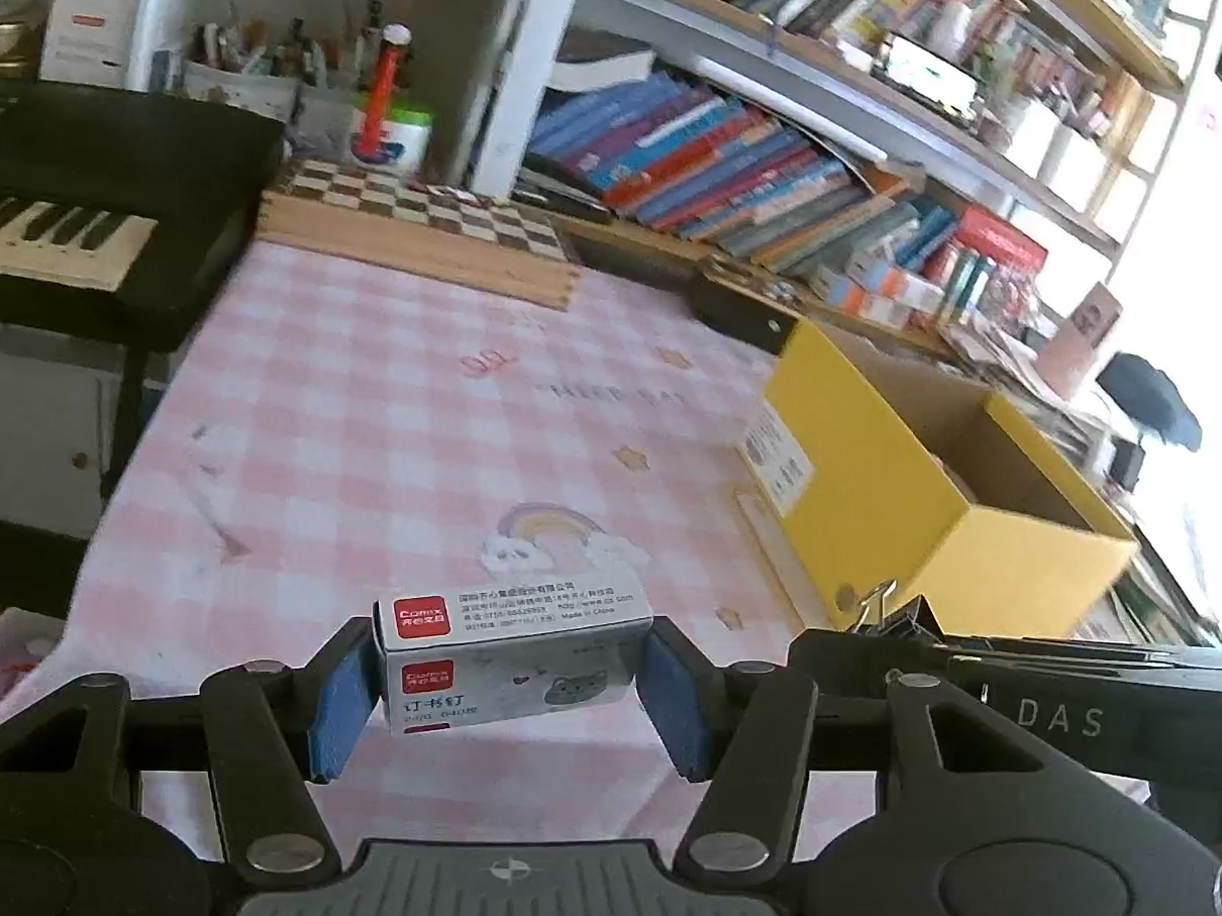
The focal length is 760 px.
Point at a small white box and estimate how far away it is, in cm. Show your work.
Position in the image: (496, 650)
Endpoints: (385, 665), (645, 633)
Size in pixels = √((645 - 385)² + (665 - 633)²) = 262 px
Actual size ≈ 4.8 cm
Depth = focal length × actual size / size in pixels = 760 × 4.8 / 262 = 13.9 cm
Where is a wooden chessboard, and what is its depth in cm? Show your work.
Position in the image: (379, 218)
Endpoints: (269, 192), (576, 265)
Size in pixels = √((576 - 269)² + (265 - 192)²) = 316 px
Actual size ≈ 27.3 cm
Depth = focal length × actual size / size in pixels = 760 × 27.3 / 316 = 65.7 cm
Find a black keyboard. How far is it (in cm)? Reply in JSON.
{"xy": [98, 213], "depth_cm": 52.1}
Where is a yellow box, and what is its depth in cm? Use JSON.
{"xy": [895, 469], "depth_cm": 39.2}
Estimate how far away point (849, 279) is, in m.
0.890
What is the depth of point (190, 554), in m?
0.316
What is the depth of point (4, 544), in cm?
72.1
